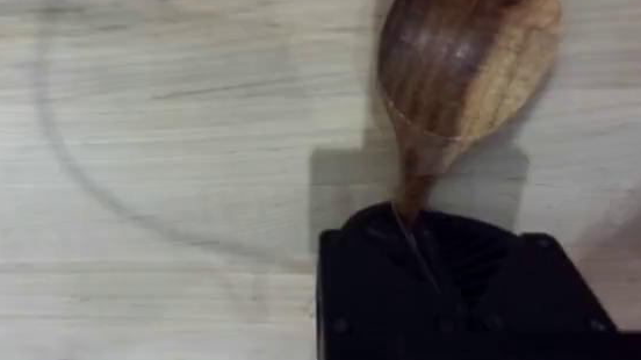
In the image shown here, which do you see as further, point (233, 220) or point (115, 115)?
point (233, 220)

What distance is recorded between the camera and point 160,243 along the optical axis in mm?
228

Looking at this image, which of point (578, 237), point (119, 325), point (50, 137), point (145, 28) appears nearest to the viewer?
point (145, 28)

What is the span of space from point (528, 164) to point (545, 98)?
0.106 feet

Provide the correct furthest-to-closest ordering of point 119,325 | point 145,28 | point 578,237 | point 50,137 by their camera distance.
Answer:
point 119,325 → point 578,237 → point 50,137 → point 145,28

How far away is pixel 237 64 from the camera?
18.9cm

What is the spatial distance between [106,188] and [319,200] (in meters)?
0.110

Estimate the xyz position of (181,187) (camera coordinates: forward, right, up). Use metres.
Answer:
(0.215, -0.071, -0.004)

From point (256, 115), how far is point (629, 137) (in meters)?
0.176

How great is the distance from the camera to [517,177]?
0.694ft

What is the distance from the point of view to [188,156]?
0.208m

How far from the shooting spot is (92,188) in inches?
8.48

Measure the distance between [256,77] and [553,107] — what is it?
0.449 feet

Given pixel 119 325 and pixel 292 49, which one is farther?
pixel 119 325

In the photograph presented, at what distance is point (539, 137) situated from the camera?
0.203m

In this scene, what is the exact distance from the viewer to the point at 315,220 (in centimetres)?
22.2

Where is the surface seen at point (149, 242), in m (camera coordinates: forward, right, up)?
(0.228, -0.094, -0.034)

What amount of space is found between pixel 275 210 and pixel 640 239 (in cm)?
19.1

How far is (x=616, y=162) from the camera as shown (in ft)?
0.682

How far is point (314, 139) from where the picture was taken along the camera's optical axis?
8.03 inches

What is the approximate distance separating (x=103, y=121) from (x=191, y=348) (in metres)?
0.147

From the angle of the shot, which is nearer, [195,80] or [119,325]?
[195,80]

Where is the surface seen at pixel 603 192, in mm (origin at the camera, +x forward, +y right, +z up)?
(214, 141, -6)
